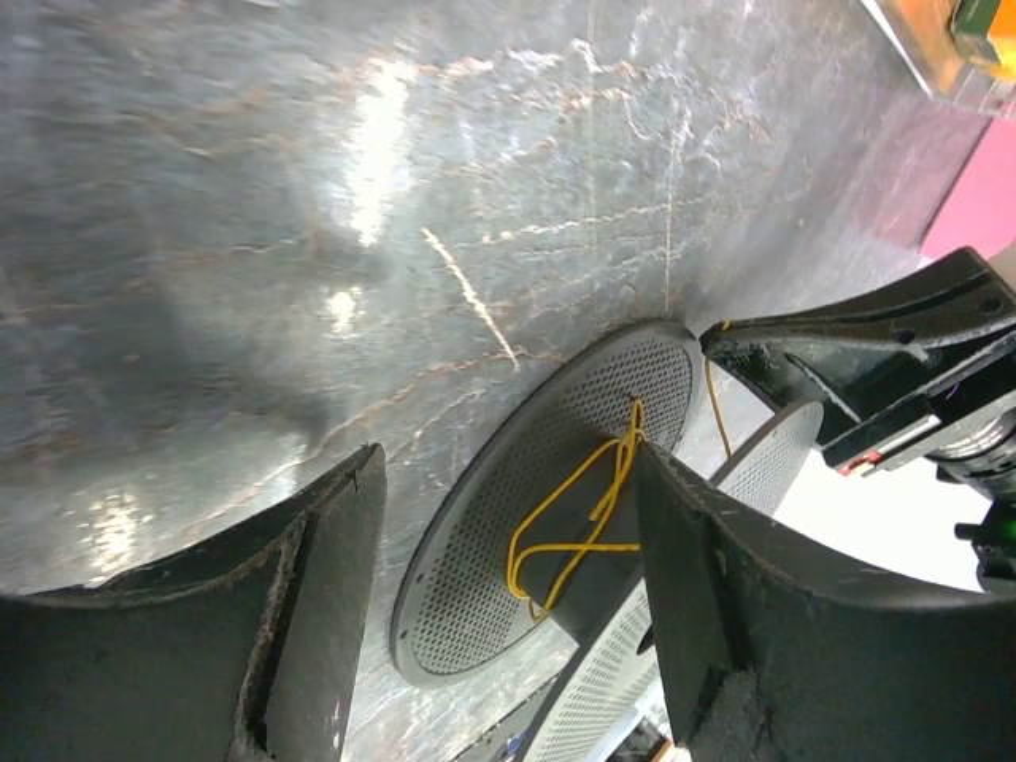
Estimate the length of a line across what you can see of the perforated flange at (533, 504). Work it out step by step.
True size: about 18.0 cm
Endpoints: (402, 673), (674, 324)
Size in pixels = sqrt((674 - 402)^2 + (673 - 324)^2) = 442 px
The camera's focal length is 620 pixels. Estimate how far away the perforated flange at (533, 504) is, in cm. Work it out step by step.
Depth = focal length * true size / size in pixels = 620 * 18.0 / 442 = 25.2 cm
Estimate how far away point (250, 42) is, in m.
0.093
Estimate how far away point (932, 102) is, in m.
0.389
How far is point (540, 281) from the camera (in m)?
0.181
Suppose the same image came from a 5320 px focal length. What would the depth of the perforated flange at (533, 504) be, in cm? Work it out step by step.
Depth = focal length * true size / size in pixels = 5320 * 18.0 / 442 = 216.7 cm
